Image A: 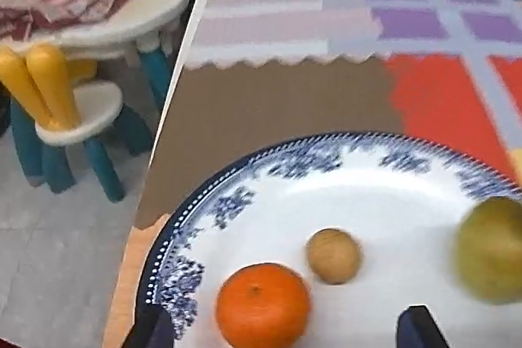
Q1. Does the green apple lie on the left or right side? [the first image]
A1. Right

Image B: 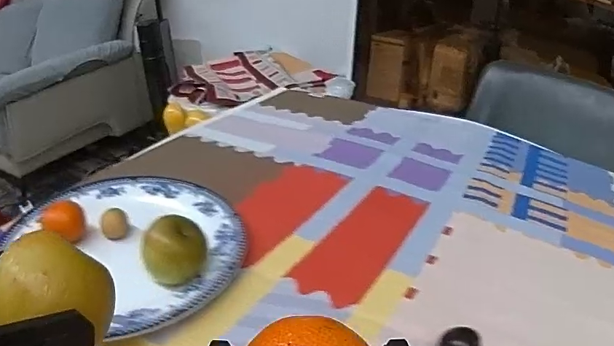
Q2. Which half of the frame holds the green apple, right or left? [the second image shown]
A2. Left

